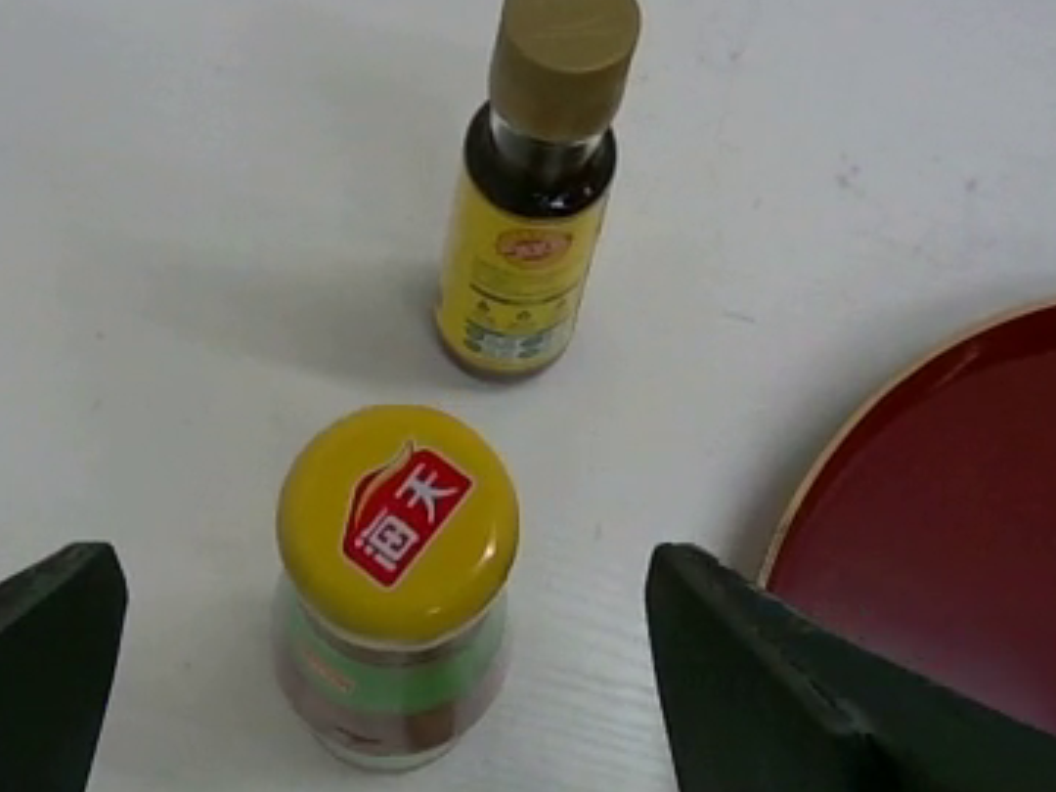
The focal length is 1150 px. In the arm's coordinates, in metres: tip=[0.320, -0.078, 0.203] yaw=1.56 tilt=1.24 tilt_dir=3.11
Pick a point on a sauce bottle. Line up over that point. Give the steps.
Sauce bottle: pixel (538, 142)
Spot straight below the gripper: (379, 573)
Error right in the picture ≈ 0.035 m
Error up in the picture ≈ 0.110 m
Picture right, in the arm's axes = (cos(yaw), sin(yaw)) = (cos(1.56), sin(1.56)) = (0.011, 1.000)
Picture up, in the arm's axes = (-sin(yaw), cos(yaw)) = (-1.000, 0.011)
Move = error right * picture right + error up * picture up = 0.035 * (0.011, 1.000) + 0.110 * (-1.000, 0.011) = (-0.110, 0.036) m
Target = tip + move = (0.320, -0.078) + (-0.110, 0.036) = (0.210, -0.042) m
Distance to move = sqrt((-0.110)^2 + 0.036^2) = 0.116 m
Lined up before the move (within 0.02 m)? 0.116 >= 0.02, so no
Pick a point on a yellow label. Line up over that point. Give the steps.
Yellow label: pixel (511, 268)
Spot straight below the gripper: (379, 573)
Error right in the picture ≈ 0.036 m
Error up in the picture ≈ 0.106 m
Picture right, in the arm's axes = (cos(yaw), sin(yaw)) = (cos(1.56), sin(1.56)) = (0.011, 1.000)
Picture up, in the arm's axes = (-sin(yaw), cos(yaw)) = (-1.000, 0.011)
Move = error right * picture right + error up * picture up = 0.036 * (0.011, 1.000) + 0.106 * (-1.000, 0.011) = (-0.106, 0.037) m
Target = tip + move = (0.320, -0.078) + (-0.106, 0.037) = (0.214, -0.041) m
Distance to move = sqrt((-0.106)^2 + 0.037^2) = 0.112 m
Lined up before the move (within 0.02 m)? 0.112 >= 0.02, so no
